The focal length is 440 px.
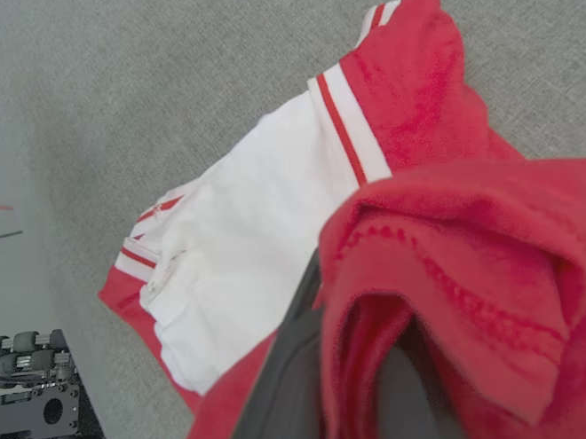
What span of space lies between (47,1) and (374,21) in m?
0.266

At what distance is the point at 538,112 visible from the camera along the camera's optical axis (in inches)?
5.86

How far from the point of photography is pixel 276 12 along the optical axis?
0.712ft

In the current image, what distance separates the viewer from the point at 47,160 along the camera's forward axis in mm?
267

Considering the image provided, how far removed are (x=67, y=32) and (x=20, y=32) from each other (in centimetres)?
5.7

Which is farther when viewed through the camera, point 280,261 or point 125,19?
point 125,19

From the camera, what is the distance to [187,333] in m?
0.166

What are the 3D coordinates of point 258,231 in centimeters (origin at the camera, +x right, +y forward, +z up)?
(-1.3, 16.3, -0.5)

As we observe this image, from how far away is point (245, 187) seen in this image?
0.168 meters

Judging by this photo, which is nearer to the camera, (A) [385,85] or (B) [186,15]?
(A) [385,85]

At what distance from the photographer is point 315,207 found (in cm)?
15.5

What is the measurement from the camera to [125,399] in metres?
0.192

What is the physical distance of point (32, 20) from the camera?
323mm

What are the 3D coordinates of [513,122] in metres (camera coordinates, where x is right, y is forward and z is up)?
(0.080, 0.151, 0.035)

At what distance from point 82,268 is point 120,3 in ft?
0.550

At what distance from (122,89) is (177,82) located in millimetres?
41

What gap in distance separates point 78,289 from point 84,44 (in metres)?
0.159

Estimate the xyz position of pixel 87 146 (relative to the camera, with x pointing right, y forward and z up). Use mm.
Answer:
(-115, 253, 41)

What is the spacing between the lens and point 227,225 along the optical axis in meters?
0.169

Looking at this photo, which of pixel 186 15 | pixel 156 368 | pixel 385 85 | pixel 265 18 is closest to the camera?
pixel 385 85

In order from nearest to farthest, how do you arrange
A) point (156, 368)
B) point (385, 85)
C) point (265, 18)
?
point (385, 85), point (156, 368), point (265, 18)

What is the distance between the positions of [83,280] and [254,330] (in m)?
0.114
